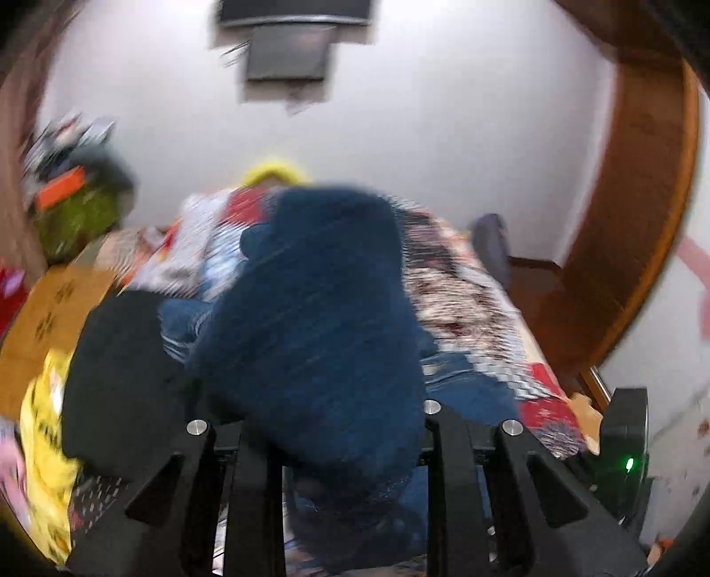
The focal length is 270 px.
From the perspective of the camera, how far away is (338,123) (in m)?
1.128

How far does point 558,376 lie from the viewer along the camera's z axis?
0.971m

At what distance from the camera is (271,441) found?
0.062 meters

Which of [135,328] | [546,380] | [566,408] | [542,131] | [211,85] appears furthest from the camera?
[542,131]

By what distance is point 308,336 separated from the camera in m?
0.063

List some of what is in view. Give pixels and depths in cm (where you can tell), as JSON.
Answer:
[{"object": "jeans", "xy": [320, 320], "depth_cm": 6.4}, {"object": "green bag", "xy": [84, 218]}, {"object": "black garment", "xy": [120, 377]}, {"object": "yellow cloth", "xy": [45, 448]}]

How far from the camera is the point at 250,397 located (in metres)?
0.062

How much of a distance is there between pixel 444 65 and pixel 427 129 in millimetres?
375

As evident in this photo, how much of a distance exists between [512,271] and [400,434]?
1977 mm

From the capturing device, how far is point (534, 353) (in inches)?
18.81

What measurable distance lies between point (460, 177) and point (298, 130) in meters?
0.895

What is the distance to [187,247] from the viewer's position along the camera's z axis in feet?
1.415

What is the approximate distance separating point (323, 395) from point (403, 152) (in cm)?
140.1

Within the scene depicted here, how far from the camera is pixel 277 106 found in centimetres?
103.6

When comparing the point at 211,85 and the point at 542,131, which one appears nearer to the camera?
the point at 211,85

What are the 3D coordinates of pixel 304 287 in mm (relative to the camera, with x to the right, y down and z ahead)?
(-12, 0, 65)

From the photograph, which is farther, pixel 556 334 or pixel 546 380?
pixel 556 334

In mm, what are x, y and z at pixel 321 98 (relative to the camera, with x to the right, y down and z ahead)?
(-154, -870, 1040)
